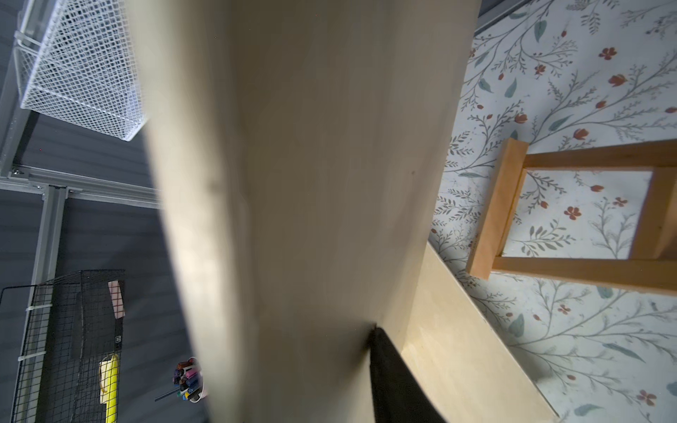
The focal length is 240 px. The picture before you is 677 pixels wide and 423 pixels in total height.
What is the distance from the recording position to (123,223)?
696 millimetres

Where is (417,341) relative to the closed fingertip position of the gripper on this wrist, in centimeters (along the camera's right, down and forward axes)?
(14.1, 14.6, 28.1)

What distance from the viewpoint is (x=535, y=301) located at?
339 mm

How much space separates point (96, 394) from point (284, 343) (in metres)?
0.761

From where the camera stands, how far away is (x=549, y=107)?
1.171ft

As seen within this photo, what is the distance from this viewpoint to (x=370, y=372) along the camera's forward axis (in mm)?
96

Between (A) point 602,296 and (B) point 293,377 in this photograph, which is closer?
(B) point 293,377

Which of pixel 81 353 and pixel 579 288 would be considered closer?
pixel 579 288

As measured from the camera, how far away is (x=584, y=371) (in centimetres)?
30.6

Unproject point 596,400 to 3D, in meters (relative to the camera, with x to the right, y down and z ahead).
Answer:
(0.337, 0.225, 0.297)

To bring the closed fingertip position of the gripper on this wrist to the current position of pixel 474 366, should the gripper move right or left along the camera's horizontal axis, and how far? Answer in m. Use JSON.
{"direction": "right", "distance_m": 0.203}

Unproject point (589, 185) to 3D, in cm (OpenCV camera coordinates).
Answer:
(35.8, -2.8, 32.4)

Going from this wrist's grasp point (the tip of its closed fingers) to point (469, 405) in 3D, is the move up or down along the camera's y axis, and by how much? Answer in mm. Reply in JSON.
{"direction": "down", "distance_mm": 204}

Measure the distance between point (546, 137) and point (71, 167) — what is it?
0.964m

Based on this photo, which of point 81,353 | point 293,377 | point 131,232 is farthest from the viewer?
point 131,232

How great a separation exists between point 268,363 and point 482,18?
584 mm

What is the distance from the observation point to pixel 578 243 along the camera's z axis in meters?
0.322

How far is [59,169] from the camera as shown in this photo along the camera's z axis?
0.564 m

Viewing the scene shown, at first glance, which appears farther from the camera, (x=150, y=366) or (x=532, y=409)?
(x=150, y=366)

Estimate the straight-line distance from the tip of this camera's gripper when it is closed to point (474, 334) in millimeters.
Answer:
335

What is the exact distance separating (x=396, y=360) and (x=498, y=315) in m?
0.384

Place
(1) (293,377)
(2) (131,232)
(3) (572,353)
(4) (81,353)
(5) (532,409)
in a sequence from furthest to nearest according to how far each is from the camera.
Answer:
(2) (131,232)
(4) (81,353)
(3) (572,353)
(5) (532,409)
(1) (293,377)

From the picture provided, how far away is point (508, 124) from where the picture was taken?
1.259 ft

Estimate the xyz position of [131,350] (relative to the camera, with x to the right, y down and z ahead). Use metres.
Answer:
(-0.513, 0.350, 0.621)

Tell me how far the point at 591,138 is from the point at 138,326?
3.337ft

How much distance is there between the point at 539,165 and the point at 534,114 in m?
0.127

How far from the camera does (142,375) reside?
0.623 m
